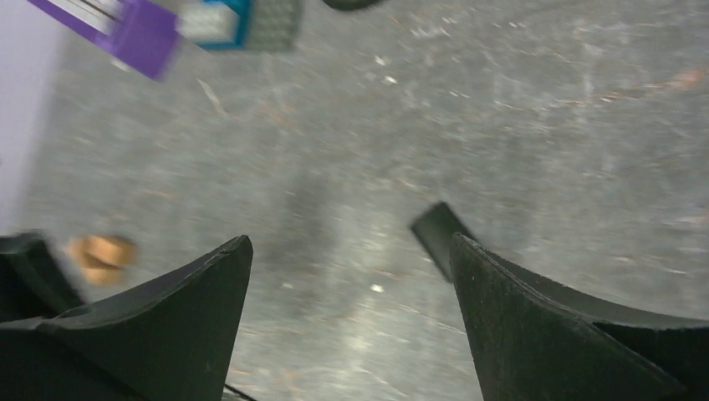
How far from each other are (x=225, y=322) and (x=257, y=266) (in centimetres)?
28.2

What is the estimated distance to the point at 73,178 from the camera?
54.4cm

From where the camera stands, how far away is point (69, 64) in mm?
586

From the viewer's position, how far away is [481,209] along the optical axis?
0.31 m

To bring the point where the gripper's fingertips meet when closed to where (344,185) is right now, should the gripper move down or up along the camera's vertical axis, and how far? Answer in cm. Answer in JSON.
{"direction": "up", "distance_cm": 3.3}

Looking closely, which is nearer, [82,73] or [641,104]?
[641,104]

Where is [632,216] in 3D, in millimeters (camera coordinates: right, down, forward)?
(211, 12, 269)

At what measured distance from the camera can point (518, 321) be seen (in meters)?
0.09

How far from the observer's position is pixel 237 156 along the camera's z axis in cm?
42.3

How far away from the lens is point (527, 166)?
30.2 cm

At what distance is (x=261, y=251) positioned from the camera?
395 mm

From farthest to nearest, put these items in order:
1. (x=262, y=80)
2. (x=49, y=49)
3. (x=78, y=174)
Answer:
(x=49, y=49), (x=78, y=174), (x=262, y=80)

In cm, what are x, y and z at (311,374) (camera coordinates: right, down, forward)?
(-4.1, 17.1, 35.4)

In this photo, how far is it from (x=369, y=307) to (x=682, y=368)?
30.2 cm

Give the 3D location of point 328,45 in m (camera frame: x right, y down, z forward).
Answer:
(-0.026, -0.170, 0.393)

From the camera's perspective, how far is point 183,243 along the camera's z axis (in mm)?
440

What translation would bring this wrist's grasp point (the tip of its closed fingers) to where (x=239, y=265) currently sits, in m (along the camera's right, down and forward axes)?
(-0.041, 0.007, -0.015)

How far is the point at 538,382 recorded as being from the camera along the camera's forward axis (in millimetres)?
79

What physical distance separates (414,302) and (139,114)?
449 mm

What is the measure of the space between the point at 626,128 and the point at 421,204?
0.557 ft

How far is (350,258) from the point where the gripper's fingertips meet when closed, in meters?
0.21

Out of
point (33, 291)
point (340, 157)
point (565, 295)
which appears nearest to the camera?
point (565, 295)

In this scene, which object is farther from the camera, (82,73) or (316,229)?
(82,73)

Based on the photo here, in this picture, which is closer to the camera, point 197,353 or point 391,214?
point 197,353

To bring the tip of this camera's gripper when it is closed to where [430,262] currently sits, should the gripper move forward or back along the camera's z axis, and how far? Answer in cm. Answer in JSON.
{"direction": "forward", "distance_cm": 17.4}

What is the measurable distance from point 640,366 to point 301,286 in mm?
337

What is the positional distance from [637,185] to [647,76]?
85 millimetres
